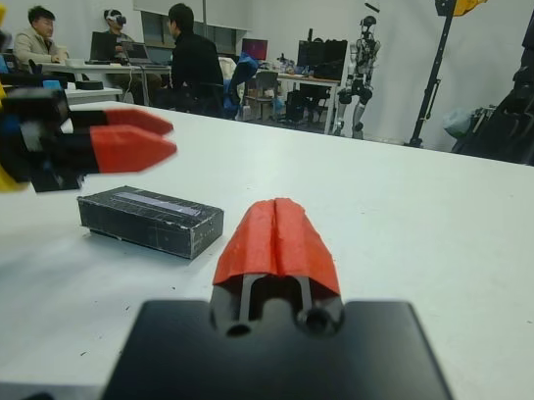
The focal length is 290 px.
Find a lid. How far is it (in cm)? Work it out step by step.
Pixel: (150, 221)
Endpoints: (78, 202), (218, 237)
Size in pixels = sqrt((218 - 78)**2 + (237 - 202)**2) = 144 px
True size ~ 12.1 cm
Distance from the camera = focal length * true size / size in pixels = 290 * 12.1 / 144 = 24.4 cm
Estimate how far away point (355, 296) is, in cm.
21.3
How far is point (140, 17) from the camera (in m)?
2.81
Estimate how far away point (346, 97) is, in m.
2.38
